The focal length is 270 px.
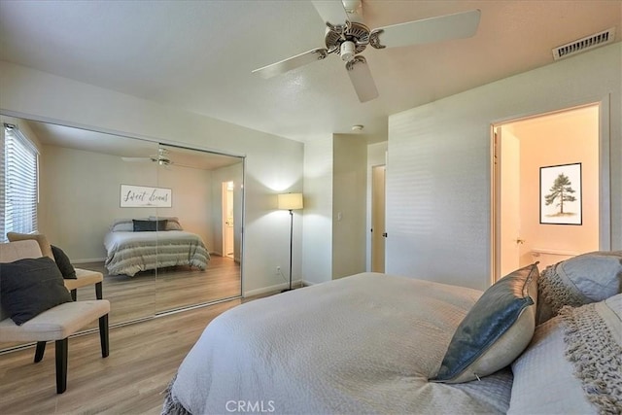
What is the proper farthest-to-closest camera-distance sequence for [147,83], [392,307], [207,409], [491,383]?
[147,83], [392,307], [207,409], [491,383]

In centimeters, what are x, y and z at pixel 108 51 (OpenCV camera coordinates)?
(-156, -121, 208)

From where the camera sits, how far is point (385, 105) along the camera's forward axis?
3039mm

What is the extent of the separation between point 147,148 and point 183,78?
110 centimetres

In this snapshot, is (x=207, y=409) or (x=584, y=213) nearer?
(x=207, y=409)

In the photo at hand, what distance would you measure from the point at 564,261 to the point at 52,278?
10.4ft

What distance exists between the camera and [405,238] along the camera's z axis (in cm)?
319

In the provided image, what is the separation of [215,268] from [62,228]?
5.75ft

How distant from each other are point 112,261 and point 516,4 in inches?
164

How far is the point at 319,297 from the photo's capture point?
157 cm

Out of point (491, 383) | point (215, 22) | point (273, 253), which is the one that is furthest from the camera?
point (273, 253)

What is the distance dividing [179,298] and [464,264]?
3383 mm

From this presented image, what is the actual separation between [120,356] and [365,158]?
4190mm

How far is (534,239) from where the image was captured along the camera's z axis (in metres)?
3.71

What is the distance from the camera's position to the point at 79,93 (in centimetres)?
262

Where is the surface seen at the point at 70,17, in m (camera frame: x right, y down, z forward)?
(-1.53, -1.21, 1.71)

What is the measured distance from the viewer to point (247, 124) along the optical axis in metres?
3.79

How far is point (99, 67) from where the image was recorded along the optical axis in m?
2.32

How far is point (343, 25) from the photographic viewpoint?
144 centimetres

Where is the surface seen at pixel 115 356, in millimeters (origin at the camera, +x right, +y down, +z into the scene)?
(-1642, 1247, 2266)

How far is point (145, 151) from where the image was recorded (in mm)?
3141

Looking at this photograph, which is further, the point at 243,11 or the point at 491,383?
the point at 243,11

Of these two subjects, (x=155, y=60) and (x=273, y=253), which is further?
(x=273, y=253)
